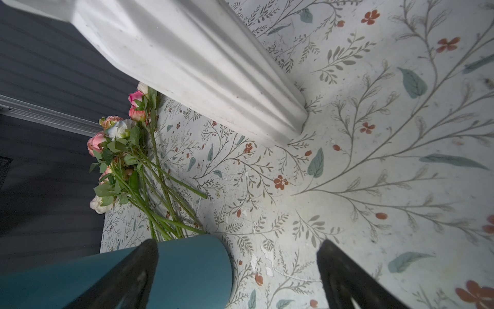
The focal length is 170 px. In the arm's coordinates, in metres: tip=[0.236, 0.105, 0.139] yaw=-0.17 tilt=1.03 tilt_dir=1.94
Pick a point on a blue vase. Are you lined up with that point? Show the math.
Blue vase: at (187, 267)
Where the gripper would land if it went straight down: (315, 234)
Offset right in the image ≈ -0.121 m
Offset up in the image ≈ -0.034 m
Image right, in the arm's axes = (cos(yaw), sin(yaw)) = (cos(-0.17), sin(-0.17)) = (0.986, -0.169)
Image up, in the arm's axes = (-sin(yaw), cos(yaw)) = (0.169, 0.986)
Move = offset right · image right + offset up · image up = -0.121 · (0.986, -0.169) + (-0.034) · (0.169, 0.986) = (-0.125, -0.013) m
New position = tip + move = (0.236, 0.105) + (-0.125, -0.013) = (0.111, 0.092) m
Distance to move = √((-0.125)² + (-0.013)²) = 0.126 m
Lined up (within 0.02 m)? 0.126 ≥ 0.02, so no
